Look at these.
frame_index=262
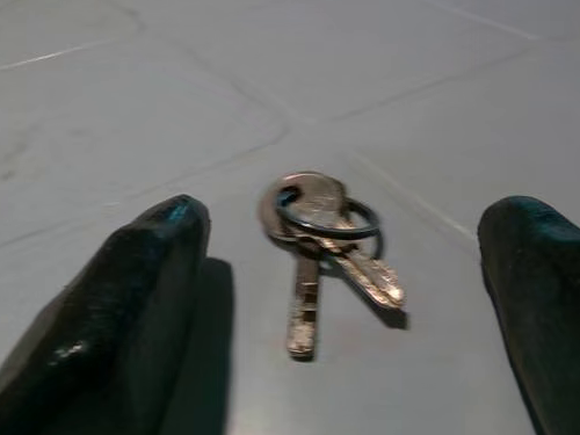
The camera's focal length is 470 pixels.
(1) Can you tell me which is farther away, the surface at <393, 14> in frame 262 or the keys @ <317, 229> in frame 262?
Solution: The surface at <393, 14> in frame 262
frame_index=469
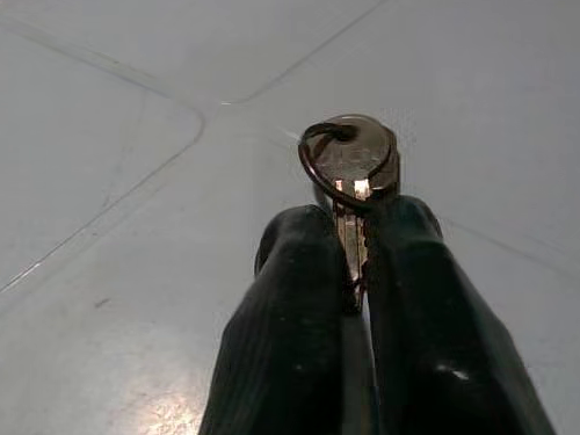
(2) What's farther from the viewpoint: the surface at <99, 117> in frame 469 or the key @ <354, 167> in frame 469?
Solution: The surface at <99, 117> in frame 469
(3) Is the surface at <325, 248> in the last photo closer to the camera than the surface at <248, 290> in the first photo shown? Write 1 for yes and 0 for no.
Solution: 1
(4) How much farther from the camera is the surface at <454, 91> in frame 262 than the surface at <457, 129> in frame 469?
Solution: 29 millimetres
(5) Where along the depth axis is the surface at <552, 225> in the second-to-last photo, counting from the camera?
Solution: 81 millimetres
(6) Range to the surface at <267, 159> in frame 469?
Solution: 131 millimetres
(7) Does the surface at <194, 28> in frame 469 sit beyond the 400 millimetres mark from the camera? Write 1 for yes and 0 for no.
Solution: 0
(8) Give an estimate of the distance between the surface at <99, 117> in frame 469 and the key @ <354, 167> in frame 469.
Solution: 85 millimetres
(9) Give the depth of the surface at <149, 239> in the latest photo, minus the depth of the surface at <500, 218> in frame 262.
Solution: 23 millimetres
